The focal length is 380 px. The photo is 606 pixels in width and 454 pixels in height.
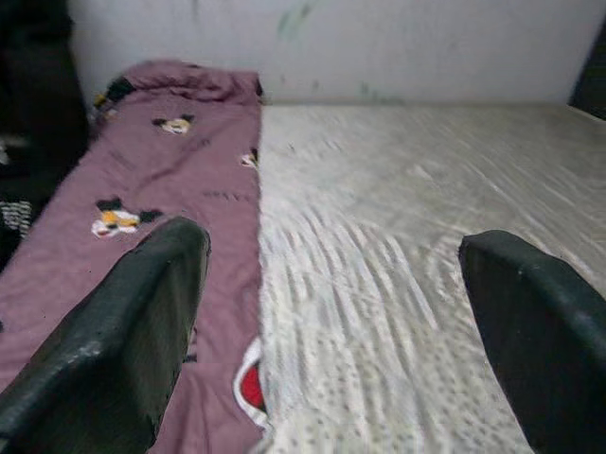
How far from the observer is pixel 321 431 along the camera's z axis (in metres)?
0.45

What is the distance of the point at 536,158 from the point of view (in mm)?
1122

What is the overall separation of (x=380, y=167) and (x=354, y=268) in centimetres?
41.4

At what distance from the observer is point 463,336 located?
22.49 inches

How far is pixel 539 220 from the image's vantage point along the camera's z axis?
84.0cm

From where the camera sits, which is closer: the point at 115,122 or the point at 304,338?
the point at 304,338

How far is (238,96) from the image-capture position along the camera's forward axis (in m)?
1.26

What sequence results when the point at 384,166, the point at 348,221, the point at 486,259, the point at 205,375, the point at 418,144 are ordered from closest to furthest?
the point at 486,259, the point at 205,375, the point at 348,221, the point at 384,166, the point at 418,144

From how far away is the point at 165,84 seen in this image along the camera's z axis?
1.25 metres

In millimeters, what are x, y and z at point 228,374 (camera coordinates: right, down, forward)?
(-94, 186, 472)

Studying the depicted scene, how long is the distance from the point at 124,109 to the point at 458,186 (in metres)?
1.00

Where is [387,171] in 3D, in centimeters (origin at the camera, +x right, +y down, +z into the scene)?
(21.5, -13.3, 100.2)

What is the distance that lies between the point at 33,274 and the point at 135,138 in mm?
508

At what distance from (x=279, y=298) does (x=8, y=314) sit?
389mm

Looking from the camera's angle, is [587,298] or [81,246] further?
[81,246]

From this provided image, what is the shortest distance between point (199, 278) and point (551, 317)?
2.89 inches

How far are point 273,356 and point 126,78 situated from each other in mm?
1094

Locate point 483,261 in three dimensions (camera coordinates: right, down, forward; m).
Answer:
(0.042, 0.009, 0.091)

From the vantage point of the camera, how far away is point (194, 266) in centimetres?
8.8

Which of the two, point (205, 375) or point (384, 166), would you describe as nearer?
point (205, 375)

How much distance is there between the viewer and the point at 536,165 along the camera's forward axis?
1078mm

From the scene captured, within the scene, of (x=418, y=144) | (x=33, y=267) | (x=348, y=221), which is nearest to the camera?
(x=33, y=267)

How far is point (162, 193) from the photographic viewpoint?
32.65 inches
